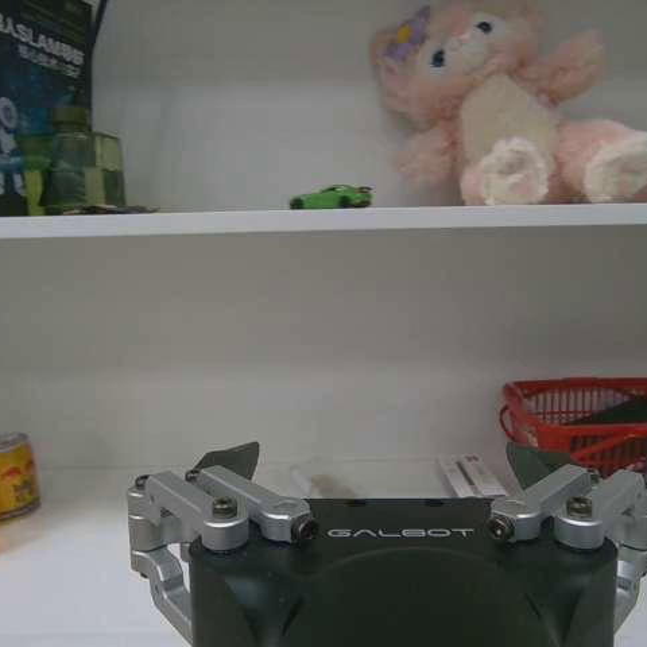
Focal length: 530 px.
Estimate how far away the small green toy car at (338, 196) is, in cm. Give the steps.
Real size ≈ 7.4 cm
Edges: (297, 196), (371, 196)
Size in pixels = 371 − 297 = 74 px
Distance from the camera = focal length × real size ÷ size in pixels = 530 × 7.4 ÷ 74 = 53.0 cm
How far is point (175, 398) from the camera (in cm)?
74.0
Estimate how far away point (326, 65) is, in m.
0.661
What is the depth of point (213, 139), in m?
0.675
